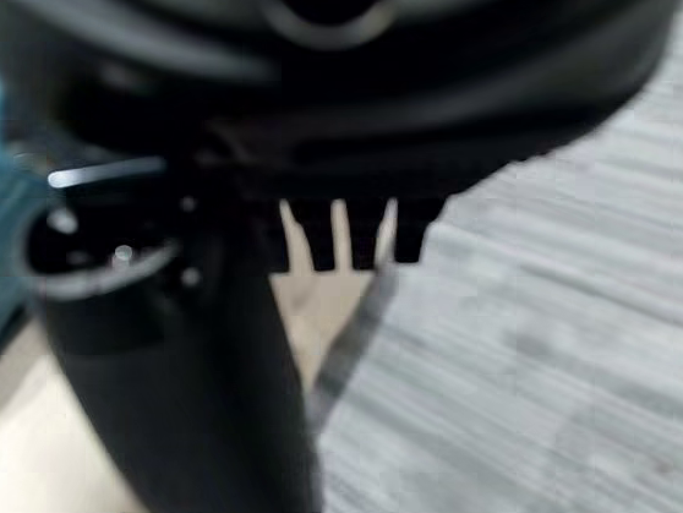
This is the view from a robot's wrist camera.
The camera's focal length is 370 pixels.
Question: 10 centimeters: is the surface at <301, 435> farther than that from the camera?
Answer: No.

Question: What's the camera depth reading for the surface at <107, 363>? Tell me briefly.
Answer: Somewhere near 5 centimeters.

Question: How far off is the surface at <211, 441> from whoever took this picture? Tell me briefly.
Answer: 6 centimeters, roughly.

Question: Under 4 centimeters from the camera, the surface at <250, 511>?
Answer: No.

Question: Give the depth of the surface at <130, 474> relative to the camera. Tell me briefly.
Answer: Around 7 centimeters.

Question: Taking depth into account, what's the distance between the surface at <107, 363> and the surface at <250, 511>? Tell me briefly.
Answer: Just about 4 centimeters.

